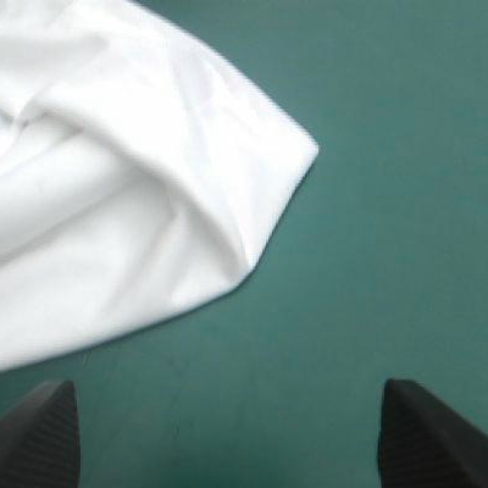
1. How far does the T-shirt located at (12, 183) sit from the gripper fingertips?
A) 84mm
B) 176mm
B
